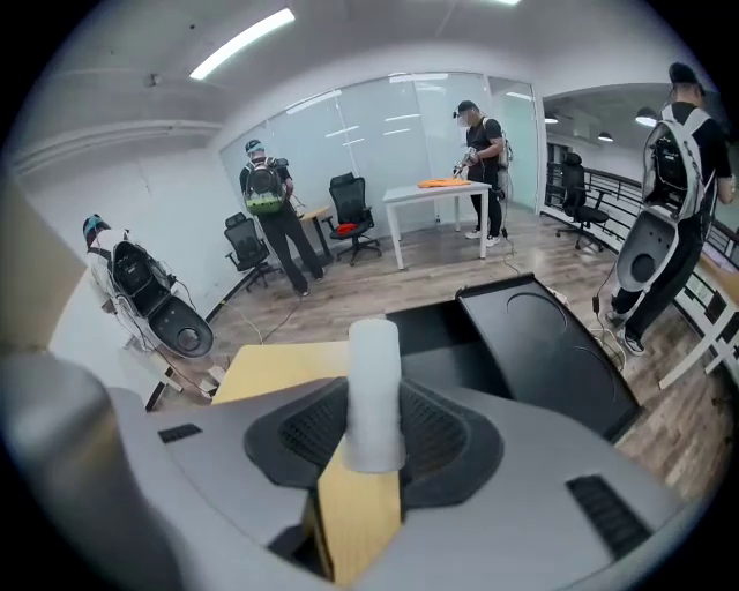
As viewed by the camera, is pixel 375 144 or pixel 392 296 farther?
pixel 375 144

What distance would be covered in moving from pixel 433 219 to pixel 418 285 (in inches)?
62.50

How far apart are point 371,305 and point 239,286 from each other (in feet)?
8.719

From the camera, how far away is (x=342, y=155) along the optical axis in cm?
209.3

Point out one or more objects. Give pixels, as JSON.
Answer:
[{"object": "short white matte cylinder", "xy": [373, 369]}]

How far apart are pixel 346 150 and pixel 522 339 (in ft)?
9.410

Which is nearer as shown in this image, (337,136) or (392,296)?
(392,296)

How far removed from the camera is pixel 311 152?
2.057 meters

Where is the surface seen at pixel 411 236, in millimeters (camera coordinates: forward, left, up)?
(2566, -572, 878)

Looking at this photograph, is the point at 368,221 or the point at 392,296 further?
the point at 368,221

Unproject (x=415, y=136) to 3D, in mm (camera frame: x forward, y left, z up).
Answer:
(1911, -566, 2171)

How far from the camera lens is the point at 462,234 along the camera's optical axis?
2242 mm

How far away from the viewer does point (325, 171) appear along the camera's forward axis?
222.5 centimetres

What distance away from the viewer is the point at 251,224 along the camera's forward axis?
7.582 feet

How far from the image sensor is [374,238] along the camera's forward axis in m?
2.838

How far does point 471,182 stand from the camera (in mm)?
1430

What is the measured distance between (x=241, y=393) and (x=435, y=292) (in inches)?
56.89

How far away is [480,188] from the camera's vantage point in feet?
4.143
